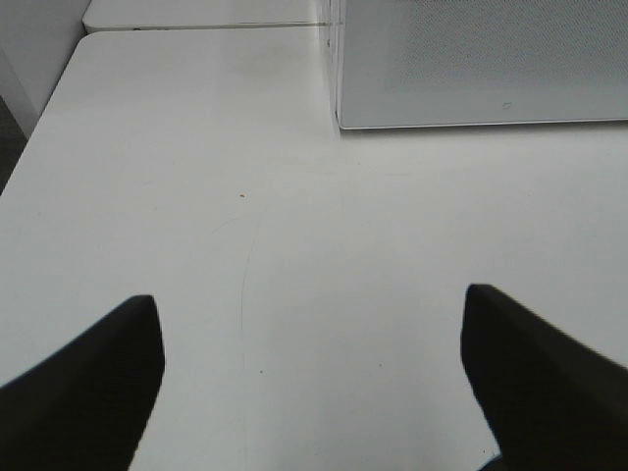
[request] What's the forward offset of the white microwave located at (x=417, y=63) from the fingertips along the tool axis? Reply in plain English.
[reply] Measured along the approach axis, the fingertips are short of the white microwave located at (x=417, y=63) by 386 millimeters.
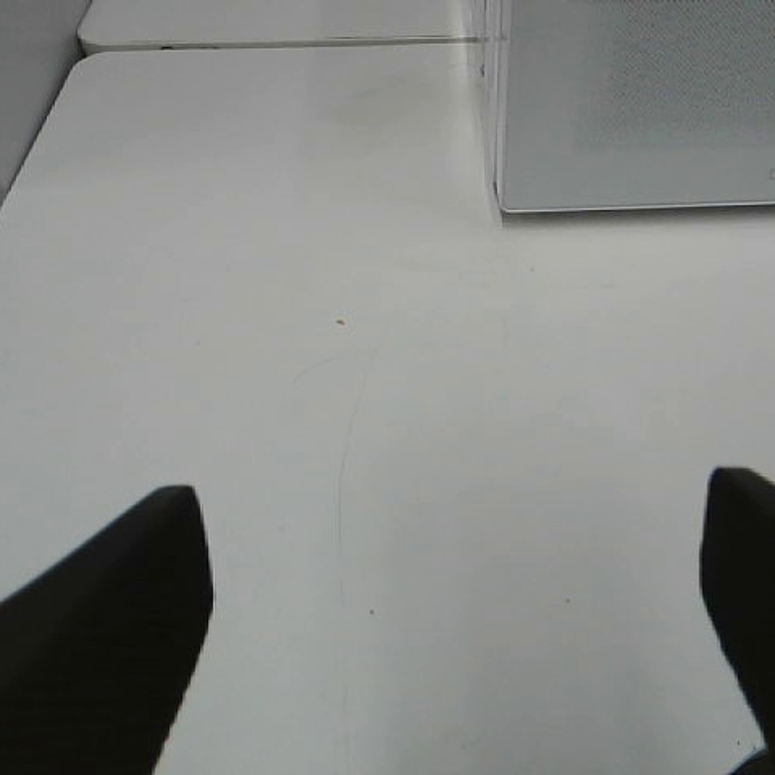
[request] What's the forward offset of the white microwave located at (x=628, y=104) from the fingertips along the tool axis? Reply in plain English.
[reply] Measured along the approach axis, the fingertips are short of the white microwave located at (x=628, y=104) by 386 millimeters.
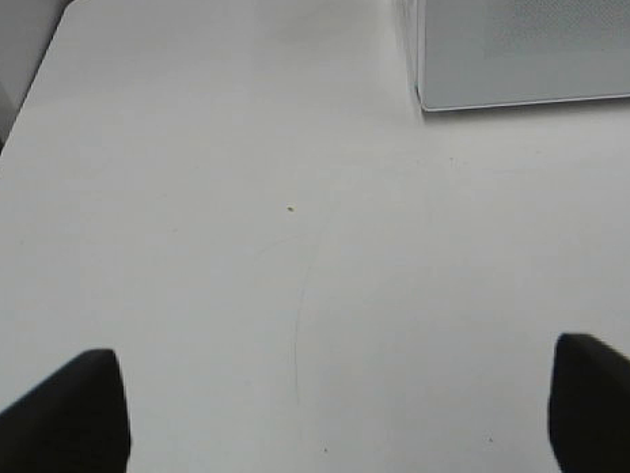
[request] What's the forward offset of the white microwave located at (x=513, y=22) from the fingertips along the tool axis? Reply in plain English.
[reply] Measured along the approach axis, the fingertips are short of the white microwave located at (x=513, y=22) by 386 millimeters.
